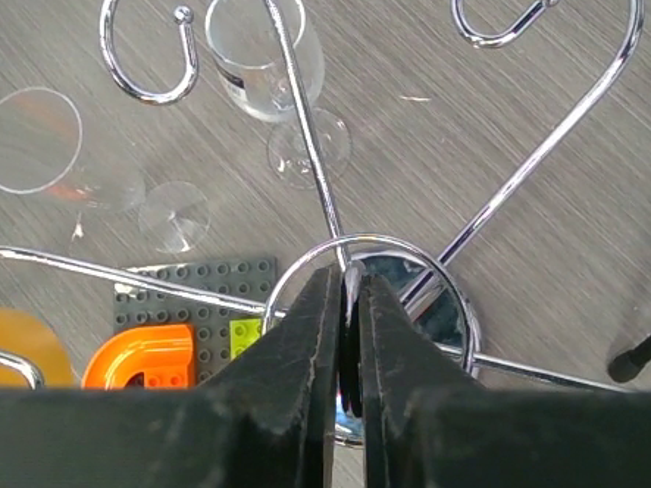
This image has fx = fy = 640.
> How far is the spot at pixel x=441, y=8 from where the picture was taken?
521 millimetres.
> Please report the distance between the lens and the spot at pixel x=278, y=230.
508 millimetres.
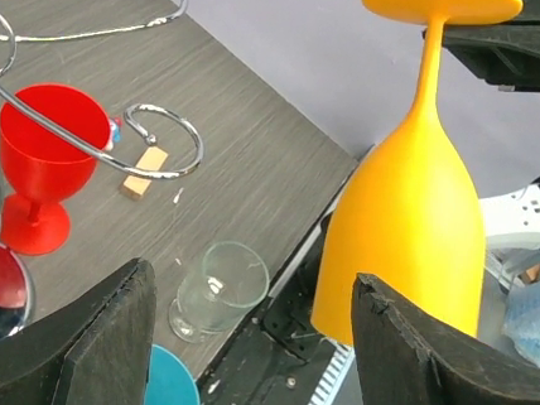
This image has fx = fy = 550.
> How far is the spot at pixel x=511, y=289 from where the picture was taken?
853 millimetres.
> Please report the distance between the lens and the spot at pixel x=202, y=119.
751 millimetres.
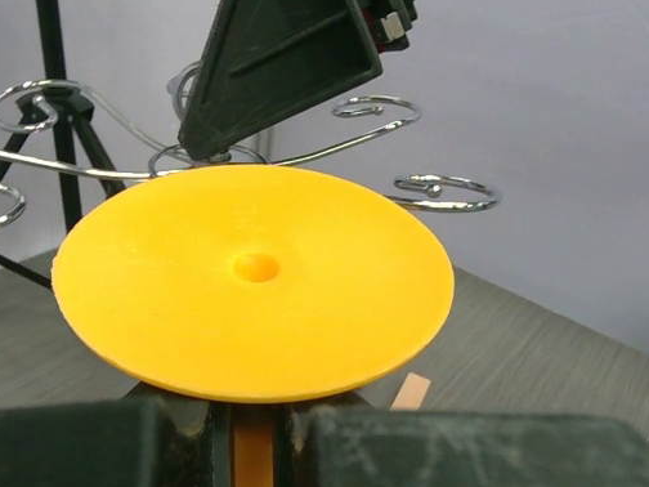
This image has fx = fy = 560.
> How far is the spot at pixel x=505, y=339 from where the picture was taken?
702 millimetres.
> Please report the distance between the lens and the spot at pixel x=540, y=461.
34 millimetres.
